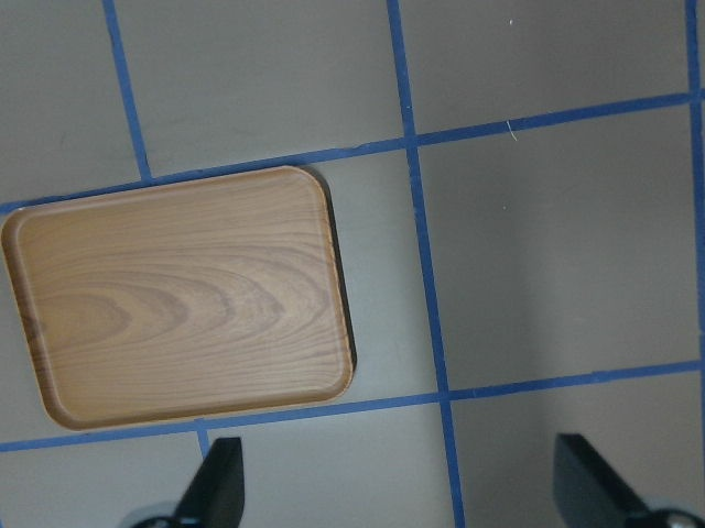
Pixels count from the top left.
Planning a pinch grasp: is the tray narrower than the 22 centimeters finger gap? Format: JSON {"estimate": false}
